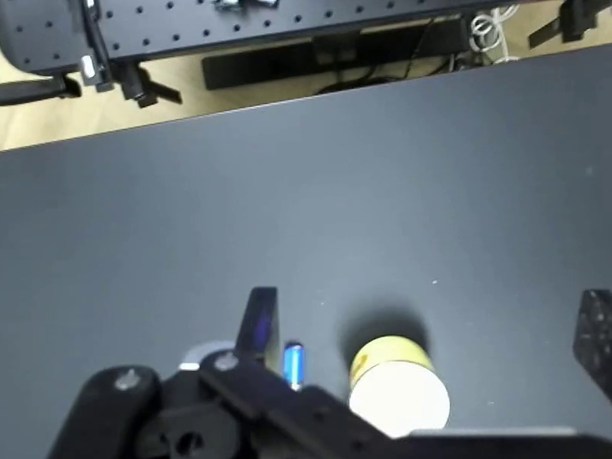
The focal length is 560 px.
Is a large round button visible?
No
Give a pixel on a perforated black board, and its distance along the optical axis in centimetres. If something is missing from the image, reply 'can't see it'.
[331, 3], 54.3 cm
